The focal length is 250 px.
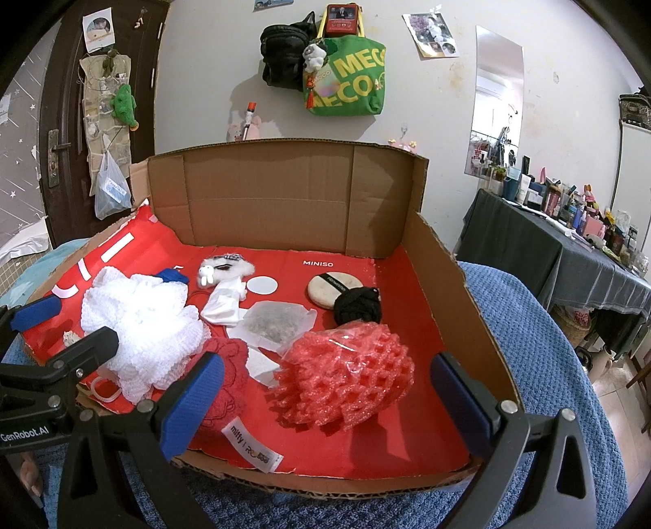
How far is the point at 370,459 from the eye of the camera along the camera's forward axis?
11.2 centimetres

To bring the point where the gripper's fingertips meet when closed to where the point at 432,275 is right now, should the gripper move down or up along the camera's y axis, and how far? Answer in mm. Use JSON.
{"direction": "up", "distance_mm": 42}

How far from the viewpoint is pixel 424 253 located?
8.33 inches

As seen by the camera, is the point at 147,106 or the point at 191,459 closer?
the point at 191,459

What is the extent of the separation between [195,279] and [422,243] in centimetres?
23.8

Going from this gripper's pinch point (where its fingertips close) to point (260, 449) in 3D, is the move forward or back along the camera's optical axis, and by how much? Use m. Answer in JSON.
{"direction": "back", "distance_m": 0.032}

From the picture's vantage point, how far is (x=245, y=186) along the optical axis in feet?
0.89

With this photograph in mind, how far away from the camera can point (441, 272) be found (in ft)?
0.56

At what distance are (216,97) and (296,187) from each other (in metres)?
1.20

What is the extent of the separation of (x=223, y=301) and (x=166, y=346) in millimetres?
72

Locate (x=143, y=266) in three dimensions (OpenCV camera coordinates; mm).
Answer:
(-224, -19, 245)

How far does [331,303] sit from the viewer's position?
0.22 meters

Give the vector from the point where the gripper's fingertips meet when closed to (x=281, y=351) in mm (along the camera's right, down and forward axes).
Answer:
(-32, 12, 38)

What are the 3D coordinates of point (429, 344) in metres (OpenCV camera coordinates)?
(0.075, 0.045, 0.167)

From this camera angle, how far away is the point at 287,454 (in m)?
0.11

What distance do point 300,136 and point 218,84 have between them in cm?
56.1

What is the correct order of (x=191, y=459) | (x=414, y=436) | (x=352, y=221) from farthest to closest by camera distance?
(x=352, y=221) → (x=414, y=436) → (x=191, y=459)

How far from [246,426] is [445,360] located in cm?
11.6

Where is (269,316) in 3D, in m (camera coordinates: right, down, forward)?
(-0.046, 0.027, 0.197)

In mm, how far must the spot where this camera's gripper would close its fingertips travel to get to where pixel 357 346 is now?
17

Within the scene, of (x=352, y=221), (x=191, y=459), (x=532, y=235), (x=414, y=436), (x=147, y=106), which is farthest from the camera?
(x=147, y=106)

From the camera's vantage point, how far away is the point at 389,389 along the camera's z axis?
0.401ft

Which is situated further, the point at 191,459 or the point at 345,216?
the point at 345,216

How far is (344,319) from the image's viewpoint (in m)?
0.18

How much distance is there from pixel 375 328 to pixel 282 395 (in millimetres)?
67

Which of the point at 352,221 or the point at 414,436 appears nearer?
the point at 414,436

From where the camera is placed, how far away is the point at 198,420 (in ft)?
0.25
